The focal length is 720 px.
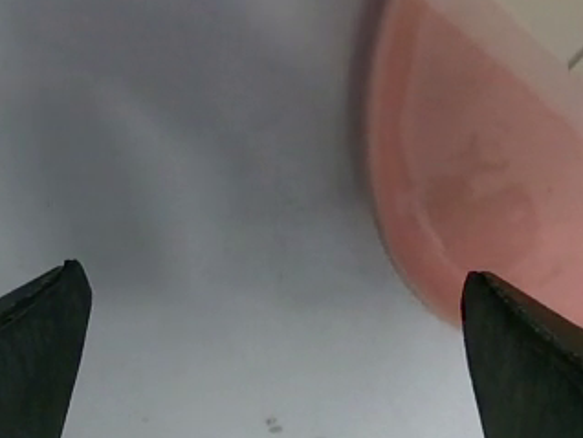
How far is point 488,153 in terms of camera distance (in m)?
0.18

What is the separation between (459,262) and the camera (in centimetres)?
19.8

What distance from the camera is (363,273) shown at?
0.642 feet

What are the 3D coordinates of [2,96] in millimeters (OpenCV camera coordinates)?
(-57, -24, 140)

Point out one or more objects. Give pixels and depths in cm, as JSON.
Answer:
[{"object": "flat-lying cream-and-pink plate", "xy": [543, 211], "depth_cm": 19.5}]

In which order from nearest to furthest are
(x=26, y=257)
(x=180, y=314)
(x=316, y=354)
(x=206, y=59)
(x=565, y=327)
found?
1. (x=565, y=327)
2. (x=206, y=59)
3. (x=26, y=257)
4. (x=180, y=314)
5. (x=316, y=354)

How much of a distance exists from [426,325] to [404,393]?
0.108 ft

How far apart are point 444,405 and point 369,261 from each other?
0.269 ft

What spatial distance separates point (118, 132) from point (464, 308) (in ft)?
0.27

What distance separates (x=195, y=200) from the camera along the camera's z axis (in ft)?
0.55

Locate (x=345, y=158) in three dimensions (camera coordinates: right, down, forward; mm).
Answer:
(13, -14, 168)

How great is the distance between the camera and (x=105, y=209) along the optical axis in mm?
163

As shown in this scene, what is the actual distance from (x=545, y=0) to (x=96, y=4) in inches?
3.68

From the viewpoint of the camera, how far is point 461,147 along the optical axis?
174mm

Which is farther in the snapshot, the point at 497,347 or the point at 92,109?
the point at 92,109

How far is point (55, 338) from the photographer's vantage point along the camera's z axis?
133 mm

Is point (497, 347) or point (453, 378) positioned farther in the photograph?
point (453, 378)

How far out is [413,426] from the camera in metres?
0.25
